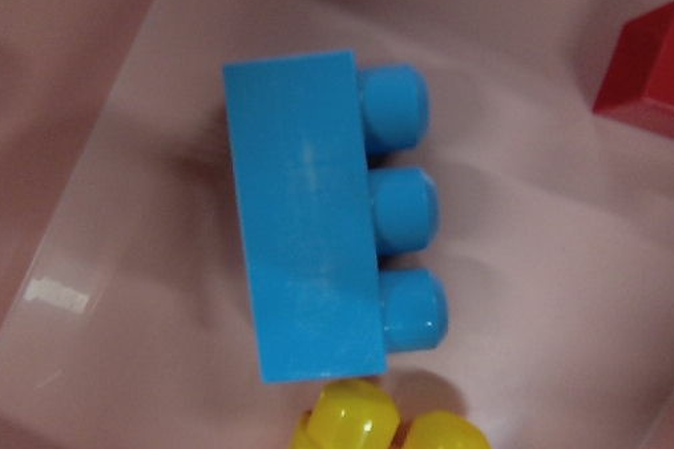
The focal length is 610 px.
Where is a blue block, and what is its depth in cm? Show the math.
Location: (319, 214)
Edge pixels: (322, 53), (354, 374)
Apparent size = √((354 − 322)² + (374 − 53)²) = 323 px
True size ≈ 10.0 cm
Depth = focal length × true size ÷ apparent size = 610 × 10.0 ÷ 323 = 18.9 cm
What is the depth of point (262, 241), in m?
0.193
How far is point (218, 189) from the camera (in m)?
0.231
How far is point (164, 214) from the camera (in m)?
0.233
